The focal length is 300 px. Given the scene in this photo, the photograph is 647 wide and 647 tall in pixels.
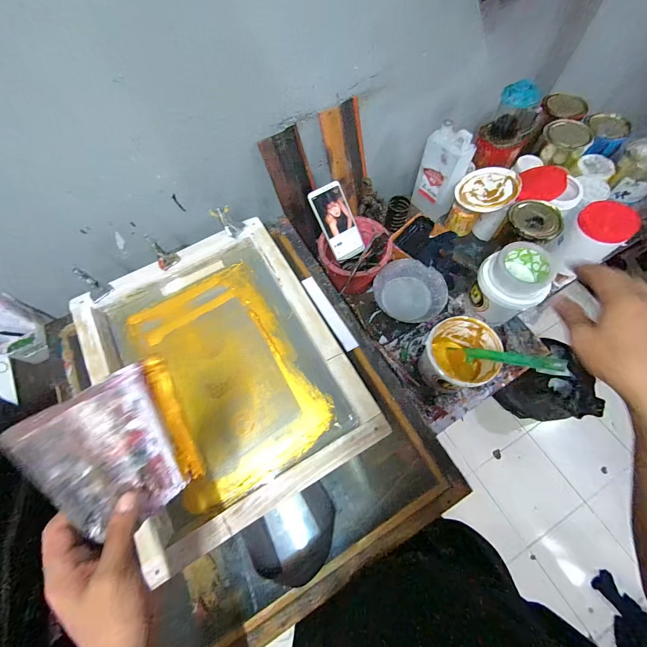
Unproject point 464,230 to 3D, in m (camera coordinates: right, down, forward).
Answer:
(0.363, -0.238, 0.763)

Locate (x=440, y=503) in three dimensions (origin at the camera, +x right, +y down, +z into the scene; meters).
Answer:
(0.165, 0.254, 0.419)

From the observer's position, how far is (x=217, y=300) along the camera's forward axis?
55.5cm

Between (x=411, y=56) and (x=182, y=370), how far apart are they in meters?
0.788

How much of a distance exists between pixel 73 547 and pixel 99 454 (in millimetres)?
82

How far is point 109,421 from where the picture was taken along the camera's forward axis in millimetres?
254

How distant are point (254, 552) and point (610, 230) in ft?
2.807

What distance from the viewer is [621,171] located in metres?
0.709

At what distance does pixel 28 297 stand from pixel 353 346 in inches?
26.69

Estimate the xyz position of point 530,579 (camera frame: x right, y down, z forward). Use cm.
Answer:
(76.5, 94.6, 109.8)

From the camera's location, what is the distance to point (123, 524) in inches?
10.50

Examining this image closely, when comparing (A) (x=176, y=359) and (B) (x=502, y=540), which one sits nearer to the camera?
(A) (x=176, y=359)

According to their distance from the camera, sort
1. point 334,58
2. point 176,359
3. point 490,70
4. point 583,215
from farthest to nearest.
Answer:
point 490,70
point 583,215
point 334,58
point 176,359

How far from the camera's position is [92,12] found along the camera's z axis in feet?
1.379

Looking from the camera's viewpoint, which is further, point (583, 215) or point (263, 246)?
point (583, 215)

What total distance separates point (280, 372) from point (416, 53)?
0.724 metres

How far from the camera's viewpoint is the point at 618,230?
60.0 cm

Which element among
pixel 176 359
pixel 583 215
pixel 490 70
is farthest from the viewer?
pixel 490 70

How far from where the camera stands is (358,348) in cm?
51.5

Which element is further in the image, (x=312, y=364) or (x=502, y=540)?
(x=502, y=540)

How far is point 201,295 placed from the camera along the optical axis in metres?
0.561

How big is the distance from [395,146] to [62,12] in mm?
680

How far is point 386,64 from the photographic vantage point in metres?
0.620
